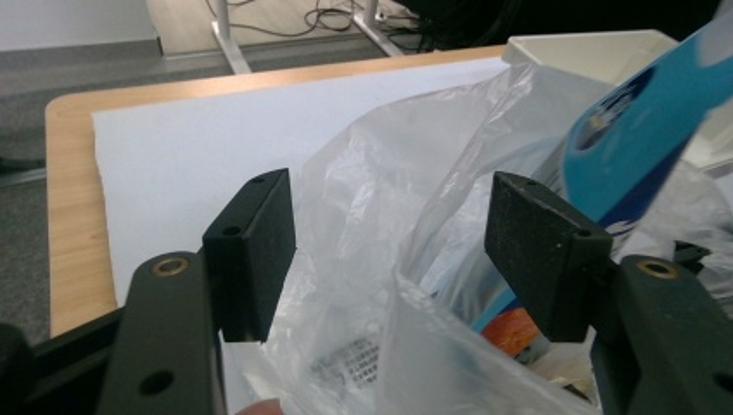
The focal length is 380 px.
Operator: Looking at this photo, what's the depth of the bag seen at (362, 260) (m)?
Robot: Roughly 0.288 meters
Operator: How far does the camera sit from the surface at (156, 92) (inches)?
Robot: Roughly 16.2 inches
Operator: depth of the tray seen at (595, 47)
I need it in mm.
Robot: Roughly 512 millimeters
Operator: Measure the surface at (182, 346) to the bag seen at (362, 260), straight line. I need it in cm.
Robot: Roughly 23.6 centimeters
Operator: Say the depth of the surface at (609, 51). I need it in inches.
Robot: Roughly 20.9 inches
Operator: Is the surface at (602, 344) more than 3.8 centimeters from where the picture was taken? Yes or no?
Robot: Yes
